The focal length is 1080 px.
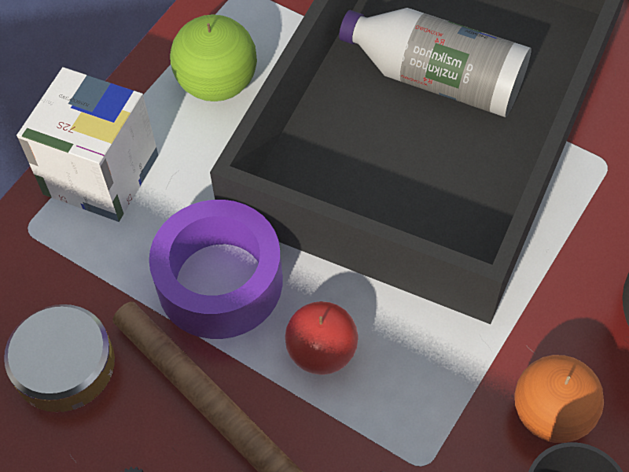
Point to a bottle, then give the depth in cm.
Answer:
(441, 57), 98.1 cm

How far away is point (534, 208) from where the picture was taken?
2.938 ft

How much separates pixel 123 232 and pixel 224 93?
0.525 ft

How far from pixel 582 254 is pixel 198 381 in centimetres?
35.4

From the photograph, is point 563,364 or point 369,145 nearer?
point 563,364

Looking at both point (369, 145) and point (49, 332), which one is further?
point (369, 145)

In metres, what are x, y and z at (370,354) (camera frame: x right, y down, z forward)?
(0.047, 0.099, 0.902)

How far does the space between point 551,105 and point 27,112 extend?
0.738 meters

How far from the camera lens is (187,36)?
989 millimetres

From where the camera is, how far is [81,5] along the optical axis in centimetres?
143.6

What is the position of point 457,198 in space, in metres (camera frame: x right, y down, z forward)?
(0.130, -0.034, 0.975)

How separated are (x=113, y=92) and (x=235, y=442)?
31.8 centimetres

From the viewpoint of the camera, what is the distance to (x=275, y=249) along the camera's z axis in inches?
35.42

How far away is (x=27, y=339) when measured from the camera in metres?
0.878

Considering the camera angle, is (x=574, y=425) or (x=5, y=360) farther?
(x=5, y=360)

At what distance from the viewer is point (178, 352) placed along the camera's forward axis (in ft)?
2.893

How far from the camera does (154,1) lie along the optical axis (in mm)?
1599

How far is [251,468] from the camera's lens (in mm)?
855
